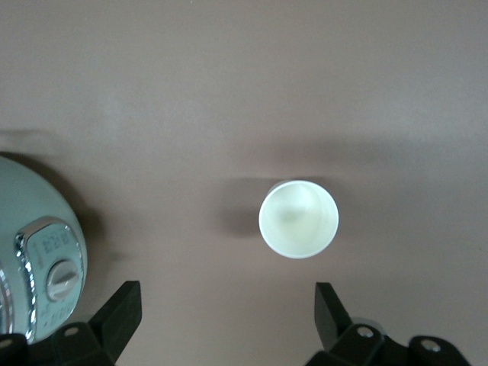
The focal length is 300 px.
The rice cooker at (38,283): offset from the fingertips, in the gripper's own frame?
You'd move 18.3 centimeters left, 3.7 centimeters down and 10.4 centimeters forward.
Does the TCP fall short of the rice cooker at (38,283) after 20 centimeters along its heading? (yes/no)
No.
